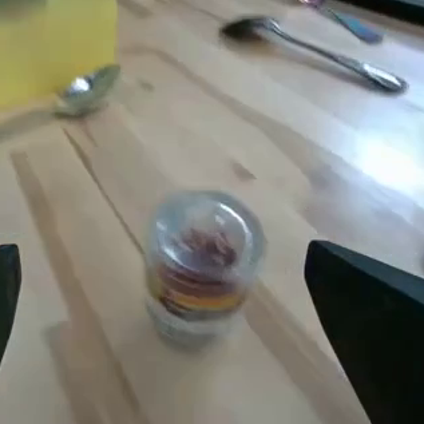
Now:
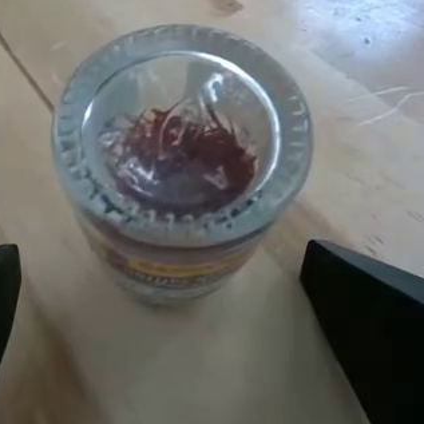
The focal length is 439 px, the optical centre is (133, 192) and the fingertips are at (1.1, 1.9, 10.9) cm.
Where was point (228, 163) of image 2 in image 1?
[225, 255]
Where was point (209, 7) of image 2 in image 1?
[233, 175]
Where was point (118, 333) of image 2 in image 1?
[155, 363]
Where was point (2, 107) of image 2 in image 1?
[90, 217]
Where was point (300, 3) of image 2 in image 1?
[292, 181]
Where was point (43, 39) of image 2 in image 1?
[121, 180]
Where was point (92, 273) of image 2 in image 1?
[142, 326]
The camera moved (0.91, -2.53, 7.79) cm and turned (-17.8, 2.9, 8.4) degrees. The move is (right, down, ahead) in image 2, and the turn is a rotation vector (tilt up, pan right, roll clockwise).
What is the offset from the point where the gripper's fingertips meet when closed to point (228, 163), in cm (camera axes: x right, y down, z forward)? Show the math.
In image 1: (225, 255)
Lens distortion: small
Corrected for the turn = (225, 255) rotated by (17.8, -2.9, -8.4) degrees = (201, 105)
Shift in y = 105 - 163 = -58 px
Pixels from centre = 105 - 192 = -87 px
Depth = (focal length * move down - pixels from centre * move ahead) / shift = (439 * (-2.53) - (-87) * 7.79) / (-58) = (-1110.67 - (-677.73)) / (-58) = -432.94 / (-58) = 7.5 cm
Right of the camera = (x - centre x) * depth / focal length = (228 - 133) * 7.5 / 439 = 1.6 cm
Down from the camera = (y - centre y) * depth / focal length = (163 - 192) * 7.5 / 439 = -0.5 cm
From the fingertips = (right, down, depth) - fingertips = (1.6, -0.5, 7.5) - (1.1, 1.9, 10.9) = (0.5, -2.4, -3.4) cm
Would closing now pinch that exact spot? no
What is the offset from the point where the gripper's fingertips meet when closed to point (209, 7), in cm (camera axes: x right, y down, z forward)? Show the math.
In image 1: (233, 175)
Lens distortion: small, but the point shifts too little to triangulate reliably
Estimated depth ≈ 16.9 cm
Right of the camera = (x - centre x) * depth / focal length = (209 - 133) * 16.9 / 439 = 2.9 cm
Down from the camera = (y - centre y) * depth / focal length = (7 - 192) * 16.9 / 439 = -7.1 cm
From the fingertips = (right, down, depth) - fingertips = (2.9, -7.1, 16.9) - (1.1, 1.9, 10.9) = (1.8, -9.0, 6.0) cm
Would closing now pinch that exact spot? no
